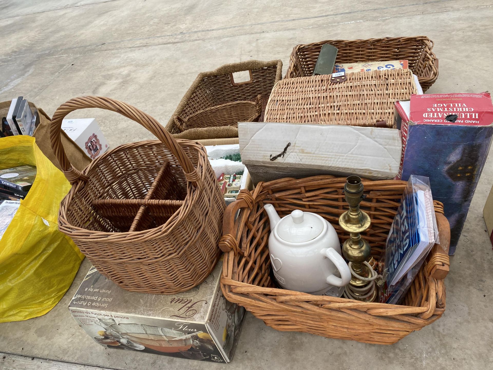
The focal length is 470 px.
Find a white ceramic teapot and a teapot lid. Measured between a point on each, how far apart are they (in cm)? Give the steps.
White ceramic teapot: pixel (306, 253), depth ~ 87.4 cm
Teapot lid: pixel (300, 227), depth ~ 89.7 cm
Difference across the image ~ 4.9 cm
Depth difference = 89.7 - 87.4 = 2.3 cm
Total distance = sqrt(difference across the image**2 + depth difference**2) = sqrt(4.9**2 + 2.3**2) = 5.4 cm
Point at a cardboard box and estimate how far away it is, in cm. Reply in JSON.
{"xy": [160, 318], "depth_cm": 93.3}
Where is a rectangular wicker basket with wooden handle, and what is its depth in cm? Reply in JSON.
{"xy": [143, 205], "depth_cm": 99.7}
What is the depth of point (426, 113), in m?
0.858
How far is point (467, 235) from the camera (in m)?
1.157
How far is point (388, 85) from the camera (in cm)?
113.0
